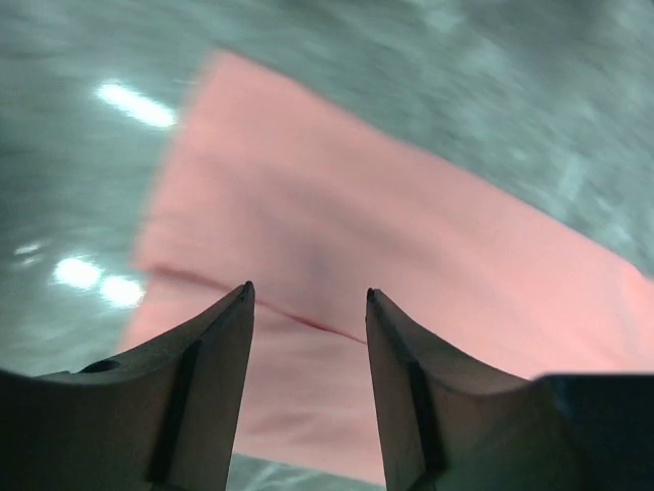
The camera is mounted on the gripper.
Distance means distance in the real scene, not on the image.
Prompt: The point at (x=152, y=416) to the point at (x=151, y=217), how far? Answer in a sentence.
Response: My estimate is 6.8 in.

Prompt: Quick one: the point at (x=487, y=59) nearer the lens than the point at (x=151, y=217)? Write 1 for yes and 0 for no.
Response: 0

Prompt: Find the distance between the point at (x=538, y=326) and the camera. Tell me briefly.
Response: About 11.7 in from the camera.

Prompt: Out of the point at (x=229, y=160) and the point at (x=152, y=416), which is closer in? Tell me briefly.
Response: The point at (x=152, y=416), I think.

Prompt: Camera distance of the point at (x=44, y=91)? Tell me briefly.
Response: 7.7 in.

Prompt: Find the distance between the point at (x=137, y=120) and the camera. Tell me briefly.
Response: Roughly 8.2 in from the viewpoint.

